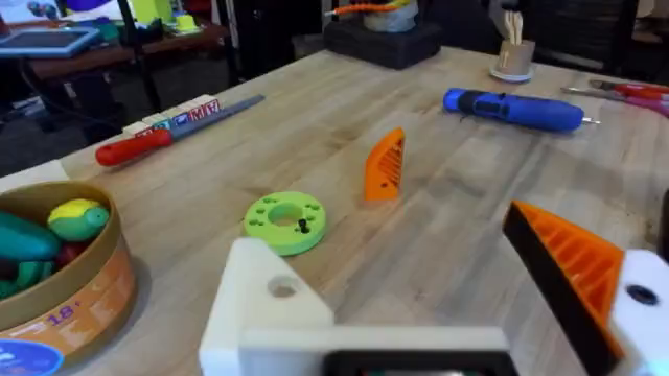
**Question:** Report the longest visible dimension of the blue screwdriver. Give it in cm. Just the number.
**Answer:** 23.3

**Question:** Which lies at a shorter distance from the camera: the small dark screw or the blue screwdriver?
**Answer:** small dark screw

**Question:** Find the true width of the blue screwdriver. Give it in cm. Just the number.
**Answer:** 4.5

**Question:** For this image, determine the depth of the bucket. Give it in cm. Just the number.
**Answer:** 25.3

